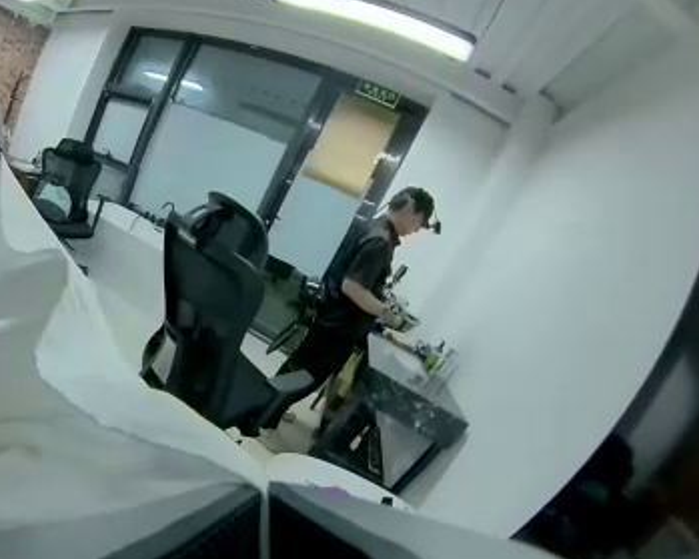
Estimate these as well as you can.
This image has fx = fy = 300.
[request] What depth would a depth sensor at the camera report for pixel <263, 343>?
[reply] About 9.1 ft from the camera.
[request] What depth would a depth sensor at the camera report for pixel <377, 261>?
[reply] About 4.8 ft from the camera.
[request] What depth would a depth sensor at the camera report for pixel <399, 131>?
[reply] About 8.9 ft from the camera.
